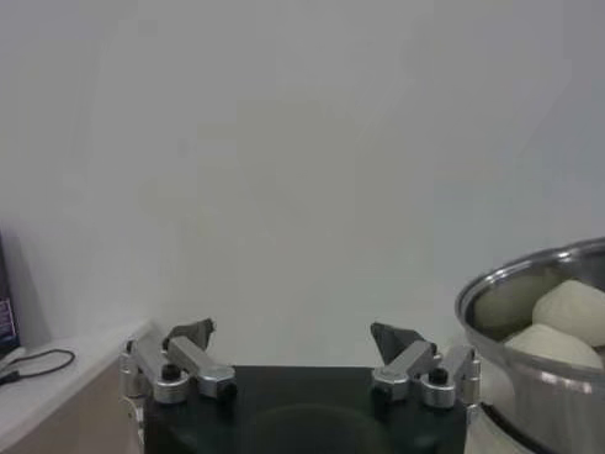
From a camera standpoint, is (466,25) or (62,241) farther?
(62,241)

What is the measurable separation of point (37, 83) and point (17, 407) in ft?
1.832

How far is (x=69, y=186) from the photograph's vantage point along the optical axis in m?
0.716

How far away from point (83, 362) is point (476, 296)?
1.736 ft

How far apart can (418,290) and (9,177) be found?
0.768m

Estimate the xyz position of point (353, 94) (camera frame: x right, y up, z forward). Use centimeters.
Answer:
(7.9, 20.9, 64.6)

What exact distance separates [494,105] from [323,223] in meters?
0.312

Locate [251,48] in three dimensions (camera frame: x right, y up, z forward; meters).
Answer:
(-0.083, 0.290, 0.658)

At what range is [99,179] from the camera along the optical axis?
0.709m

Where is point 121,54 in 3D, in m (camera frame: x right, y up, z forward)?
(-0.316, 0.299, 0.684)

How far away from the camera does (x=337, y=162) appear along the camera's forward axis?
660 millimetres

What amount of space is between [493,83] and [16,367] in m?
0.847

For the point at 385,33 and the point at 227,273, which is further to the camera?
the point at 227,273

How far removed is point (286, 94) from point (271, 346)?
1.398 feet

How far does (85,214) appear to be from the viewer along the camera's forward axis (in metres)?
0.718

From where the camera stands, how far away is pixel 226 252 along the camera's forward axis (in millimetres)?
698

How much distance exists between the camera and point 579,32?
58.9cm

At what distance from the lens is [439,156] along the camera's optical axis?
63.9 cm

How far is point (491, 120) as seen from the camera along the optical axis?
62.2 centimetres

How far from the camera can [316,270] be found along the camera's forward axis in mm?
684
